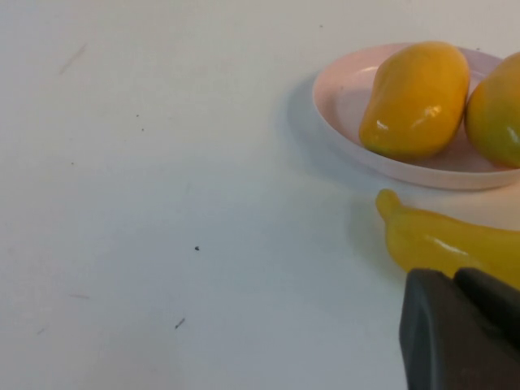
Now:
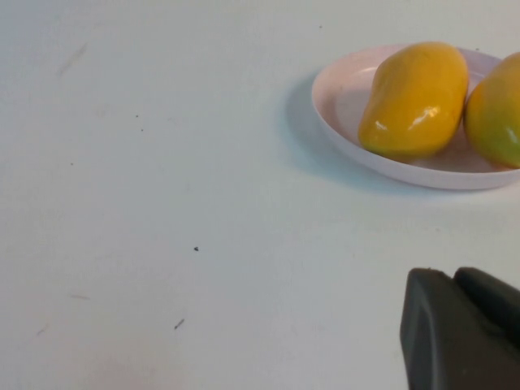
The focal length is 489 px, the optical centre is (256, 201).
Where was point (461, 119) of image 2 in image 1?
[462, 118]
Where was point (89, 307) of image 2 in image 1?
[90, 307]
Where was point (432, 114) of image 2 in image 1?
[433, 114]
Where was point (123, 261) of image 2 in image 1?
[123, 261]
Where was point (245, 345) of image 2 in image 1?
[246, 345]
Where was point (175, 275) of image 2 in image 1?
[176, 275]
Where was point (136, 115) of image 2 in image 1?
[137, 115]
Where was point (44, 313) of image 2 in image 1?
[44, 313]
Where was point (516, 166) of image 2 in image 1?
[517, 165]
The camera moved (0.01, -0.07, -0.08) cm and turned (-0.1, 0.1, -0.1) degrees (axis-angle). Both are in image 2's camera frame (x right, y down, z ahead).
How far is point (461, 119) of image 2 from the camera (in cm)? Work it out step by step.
Match in image 1: (462, 118)
Lens distortion: small
Corrected for the turn = (462, 118) rotated by (0.1, -0.1, 0.1) degrees = (461, 118)
Shift in y = 118 − 119 = -1 px, too small to triangulate
Estimated depth ≈ 32.6 cm
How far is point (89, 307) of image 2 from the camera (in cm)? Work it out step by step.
Match in image 1: (90, 307)
Lens distortion: small
Corrected for the turn = (90, 307) rotated by (0.1, -0.1, 0.1) degrees = (89, 306)
Shift in y = 306 − 307 = -1 px, too small to triangulate
Estimated depth ≈ 26.3 cm
